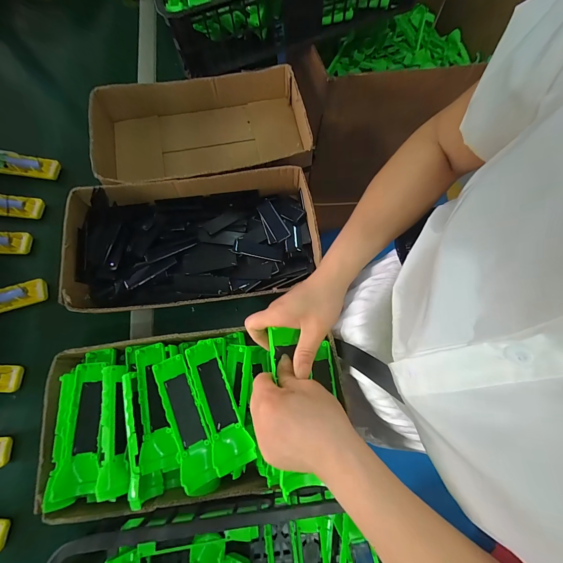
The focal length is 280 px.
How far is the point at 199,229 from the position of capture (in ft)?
1.74

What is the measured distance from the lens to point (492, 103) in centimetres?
20.7

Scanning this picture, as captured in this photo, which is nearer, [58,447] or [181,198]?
[58,447]

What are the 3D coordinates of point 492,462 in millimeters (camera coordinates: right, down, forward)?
(125, 108, 168)

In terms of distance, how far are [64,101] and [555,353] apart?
150.5 centimetres

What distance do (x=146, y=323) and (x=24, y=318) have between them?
0.23m

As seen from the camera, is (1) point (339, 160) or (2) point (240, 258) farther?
(1) point (339, 160)

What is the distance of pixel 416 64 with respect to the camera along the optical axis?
3.063ft

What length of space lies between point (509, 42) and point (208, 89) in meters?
0.58

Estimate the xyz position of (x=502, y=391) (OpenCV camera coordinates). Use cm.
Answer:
(13.7, 6.8, 17.5)

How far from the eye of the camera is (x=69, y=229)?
487 mm

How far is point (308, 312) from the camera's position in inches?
11.44

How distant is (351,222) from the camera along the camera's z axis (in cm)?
32.3

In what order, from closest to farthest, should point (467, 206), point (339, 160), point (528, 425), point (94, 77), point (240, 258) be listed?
point (528, 425)
point (467, 206)
point (240, 258)
point (339, 160)
point (94, 77)

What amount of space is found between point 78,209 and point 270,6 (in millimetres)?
573

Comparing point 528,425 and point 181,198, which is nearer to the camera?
point 528,425

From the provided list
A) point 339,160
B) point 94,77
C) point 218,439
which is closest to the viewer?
point 218,439

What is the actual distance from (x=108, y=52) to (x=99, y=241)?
91.7 centimetres

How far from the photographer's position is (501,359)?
18.0cm

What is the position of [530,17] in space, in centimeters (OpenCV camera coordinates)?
(16.9, -18.0, 19.2)

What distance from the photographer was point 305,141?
594 millimetres

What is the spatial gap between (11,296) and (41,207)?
0.656 feet

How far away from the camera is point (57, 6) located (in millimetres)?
884
